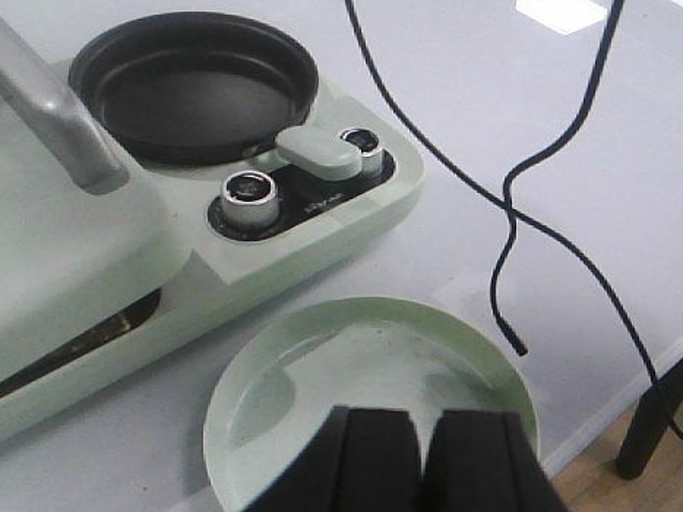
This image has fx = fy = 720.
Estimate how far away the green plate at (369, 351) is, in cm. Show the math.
Physical span ≈ 17.9 cm
Opposite edges: (205, 424), (506, 359)
Span in the image = sqrt((506 - 205)^2 + (424 - 359)^2) = 308 px
Depth = focal length * physical span / span in the image = 720 * 17.9 / 308 = 41.8 cm
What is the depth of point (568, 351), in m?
0.48
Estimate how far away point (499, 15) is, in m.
0.77
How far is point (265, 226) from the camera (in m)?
0.43
